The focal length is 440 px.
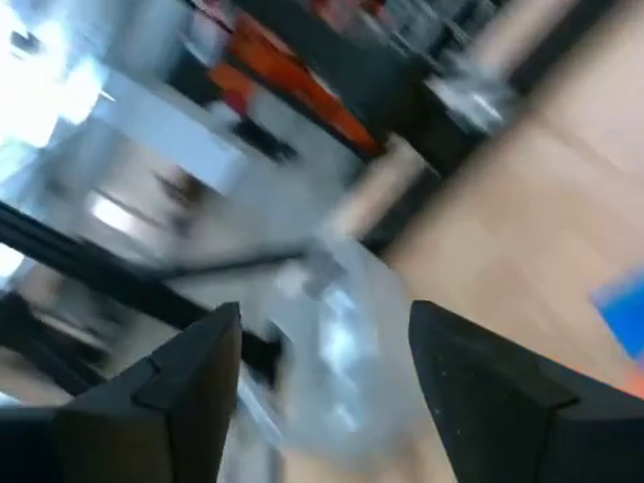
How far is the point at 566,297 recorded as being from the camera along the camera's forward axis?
0.303 m

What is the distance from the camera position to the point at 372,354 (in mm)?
315

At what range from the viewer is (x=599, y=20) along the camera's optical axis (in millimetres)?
418

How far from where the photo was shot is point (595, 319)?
0.280m

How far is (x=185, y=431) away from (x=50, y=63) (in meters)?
4.651

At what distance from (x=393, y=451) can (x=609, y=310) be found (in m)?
0.200

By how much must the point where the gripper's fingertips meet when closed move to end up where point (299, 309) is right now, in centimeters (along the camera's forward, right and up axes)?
(38.7, -2.7, -5.8)

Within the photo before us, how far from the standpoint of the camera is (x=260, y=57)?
2210mm

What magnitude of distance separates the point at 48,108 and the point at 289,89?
2.891m

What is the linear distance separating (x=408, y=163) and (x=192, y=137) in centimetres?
386.8

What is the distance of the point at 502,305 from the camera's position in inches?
13.53

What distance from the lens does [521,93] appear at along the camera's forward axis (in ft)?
1.466

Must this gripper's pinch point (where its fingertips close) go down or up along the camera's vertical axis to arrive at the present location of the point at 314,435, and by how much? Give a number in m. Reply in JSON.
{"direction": "down", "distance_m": 0.138}

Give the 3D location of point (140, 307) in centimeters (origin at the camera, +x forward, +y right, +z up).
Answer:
(52.3, -22.8, -8.3)

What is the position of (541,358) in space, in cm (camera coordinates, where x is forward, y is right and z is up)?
(7.5, 3.6, -2.0)

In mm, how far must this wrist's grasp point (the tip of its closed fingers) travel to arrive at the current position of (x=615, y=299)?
200

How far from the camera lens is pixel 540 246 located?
0.343m

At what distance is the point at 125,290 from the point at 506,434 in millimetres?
519

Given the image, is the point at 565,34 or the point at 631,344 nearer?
the point at 631,344

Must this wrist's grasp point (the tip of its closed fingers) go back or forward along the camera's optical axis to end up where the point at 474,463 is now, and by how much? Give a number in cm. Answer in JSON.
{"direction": "back", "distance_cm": 3.0}

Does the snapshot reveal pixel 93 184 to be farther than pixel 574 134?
Yes

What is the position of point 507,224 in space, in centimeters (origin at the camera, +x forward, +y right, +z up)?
(38.2, 15.6, 1.4)

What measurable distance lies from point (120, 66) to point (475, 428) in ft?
14.603

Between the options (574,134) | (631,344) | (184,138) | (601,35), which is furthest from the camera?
(184,138)

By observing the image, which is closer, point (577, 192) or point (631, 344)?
point (631, 344)

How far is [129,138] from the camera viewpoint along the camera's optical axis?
4.008 m

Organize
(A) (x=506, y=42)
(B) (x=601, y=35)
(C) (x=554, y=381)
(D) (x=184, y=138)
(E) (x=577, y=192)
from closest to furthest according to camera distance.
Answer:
(C) (x=554, y=381) → (E) (x=577, y=192) → (B) (x=601, y=35) → (A) (x=506, y=42) → (D) (x=184, y=138)
